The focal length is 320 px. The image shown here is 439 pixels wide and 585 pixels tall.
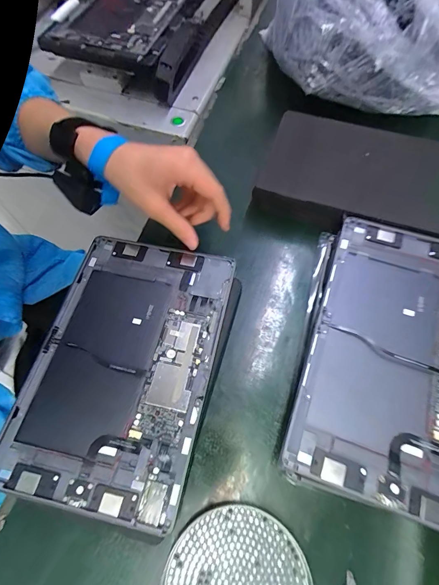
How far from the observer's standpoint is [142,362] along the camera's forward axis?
317 mm

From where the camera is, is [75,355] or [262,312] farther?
[262,312]

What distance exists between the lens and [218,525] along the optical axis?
0.270m

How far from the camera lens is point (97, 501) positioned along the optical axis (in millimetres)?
267

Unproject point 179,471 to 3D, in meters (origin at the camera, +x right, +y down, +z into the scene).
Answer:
(-0.034, 0.152, 0.276)

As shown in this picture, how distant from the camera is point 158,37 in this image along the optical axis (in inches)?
20.49

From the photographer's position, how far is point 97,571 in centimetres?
26.6

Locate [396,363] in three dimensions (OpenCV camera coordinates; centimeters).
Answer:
(15.6, 6.3, 28.0)

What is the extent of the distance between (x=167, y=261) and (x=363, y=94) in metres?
0.351

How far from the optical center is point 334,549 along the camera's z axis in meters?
0.265

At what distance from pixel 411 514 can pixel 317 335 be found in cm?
14.4

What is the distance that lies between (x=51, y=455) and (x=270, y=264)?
291 mm

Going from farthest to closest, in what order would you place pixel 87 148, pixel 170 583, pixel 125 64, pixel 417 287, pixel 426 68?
pixel 125 64
pixel 426 68
pixel 87 148
pixel 417 287
pixel 170 583

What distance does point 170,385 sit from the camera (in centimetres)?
30.5

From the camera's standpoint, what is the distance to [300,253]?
387 millimetres

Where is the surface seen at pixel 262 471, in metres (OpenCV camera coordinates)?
(0.039, 0.164, 0.294)

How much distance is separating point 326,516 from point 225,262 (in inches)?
10.04

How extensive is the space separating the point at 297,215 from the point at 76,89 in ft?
1.575

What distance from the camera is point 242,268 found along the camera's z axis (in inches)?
15.49

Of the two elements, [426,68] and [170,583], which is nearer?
[170,583]

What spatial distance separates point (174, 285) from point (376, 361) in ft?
0.692

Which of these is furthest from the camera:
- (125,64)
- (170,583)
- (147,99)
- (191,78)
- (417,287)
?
(191,78)

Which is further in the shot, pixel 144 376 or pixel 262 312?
pixel 262 312
